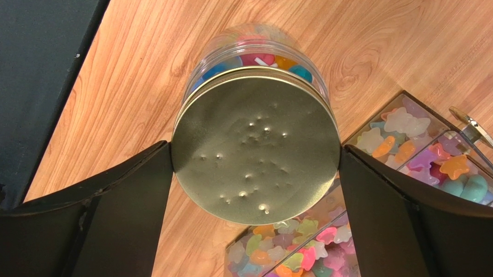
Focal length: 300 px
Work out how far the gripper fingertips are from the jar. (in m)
0.064 m.
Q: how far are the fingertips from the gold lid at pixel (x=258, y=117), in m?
0.024 m.
